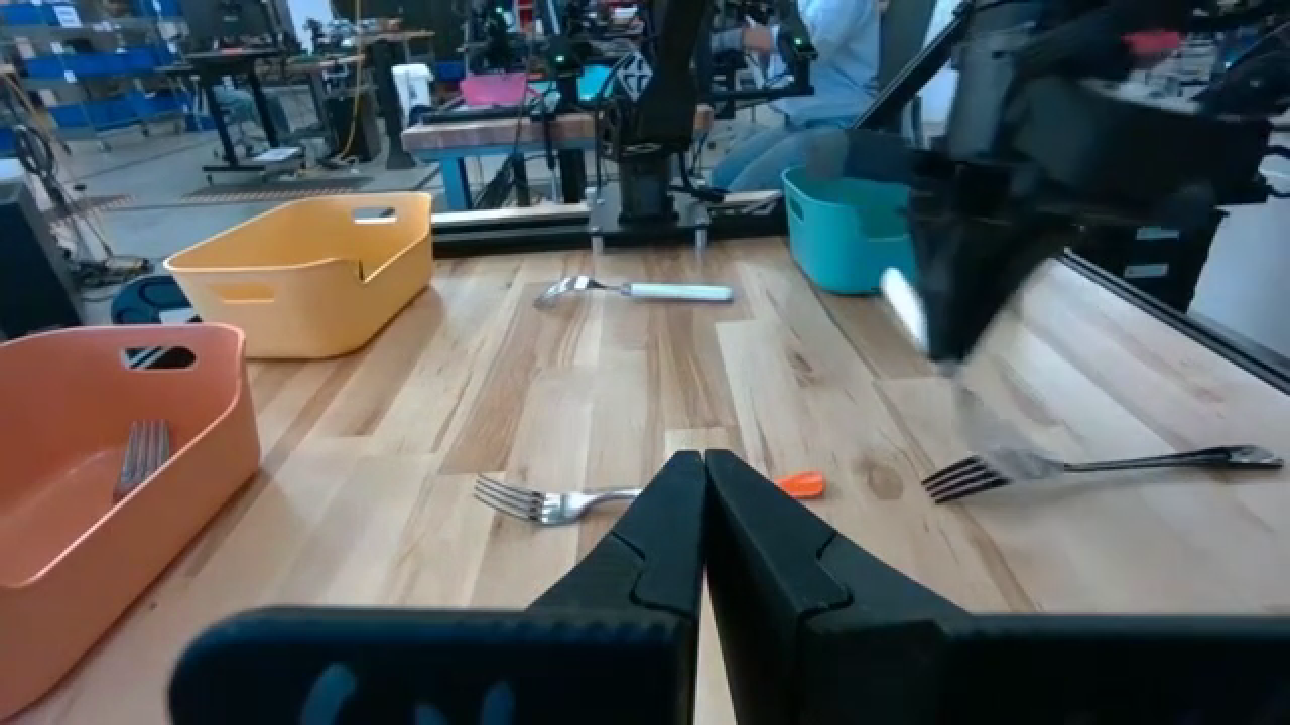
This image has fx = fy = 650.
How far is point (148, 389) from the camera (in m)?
0.375
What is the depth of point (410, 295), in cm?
57.4
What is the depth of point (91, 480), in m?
0.366
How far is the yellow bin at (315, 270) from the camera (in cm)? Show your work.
Physical size ≈ 19.2 cm
Opposite edges: (181, 287), (431, 270)
Size in pixels = √((431 - 181)² + (287 - 270)²) = 251 px
Distance = focal length × physical size / size in pixels = 650 × 19.2 / 251 = 49.7 cm
